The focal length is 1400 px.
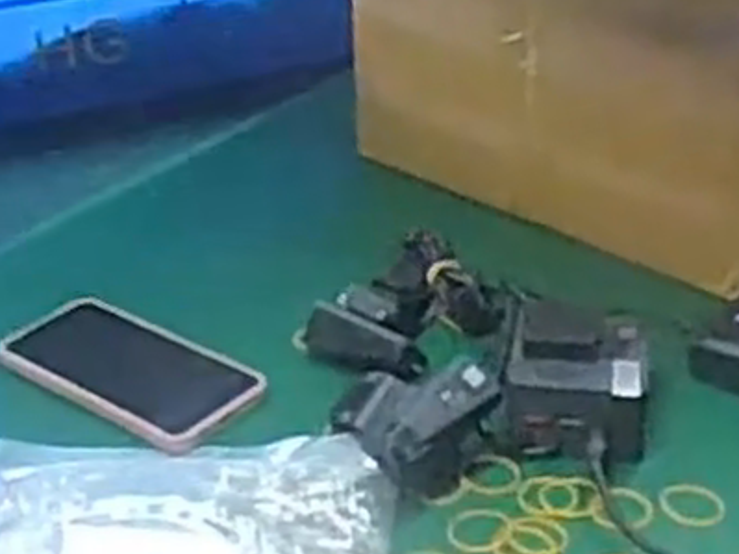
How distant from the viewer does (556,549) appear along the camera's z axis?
2.277 feet

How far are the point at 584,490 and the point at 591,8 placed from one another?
319 mm

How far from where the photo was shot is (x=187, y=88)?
130.2cm

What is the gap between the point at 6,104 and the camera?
1254 millimetres

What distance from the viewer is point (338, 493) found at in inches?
28.21

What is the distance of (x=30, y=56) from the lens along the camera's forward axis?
3.986ft

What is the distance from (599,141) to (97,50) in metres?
0.511

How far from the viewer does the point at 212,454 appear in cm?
77.0

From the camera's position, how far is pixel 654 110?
89.1 cm

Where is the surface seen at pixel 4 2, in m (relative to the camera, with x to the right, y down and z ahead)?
(-0.314, -0.235, 1.186)

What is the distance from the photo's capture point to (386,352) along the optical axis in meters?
0.824

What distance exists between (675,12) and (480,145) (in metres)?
0.190

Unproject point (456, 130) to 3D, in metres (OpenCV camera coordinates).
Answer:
(0.061, -0.105, 1.021)

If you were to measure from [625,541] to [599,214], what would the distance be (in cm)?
31.8

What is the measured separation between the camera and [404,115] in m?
1.063

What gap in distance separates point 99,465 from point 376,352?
177 millimetres

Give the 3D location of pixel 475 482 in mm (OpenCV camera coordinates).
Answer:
(54, 108, 742)
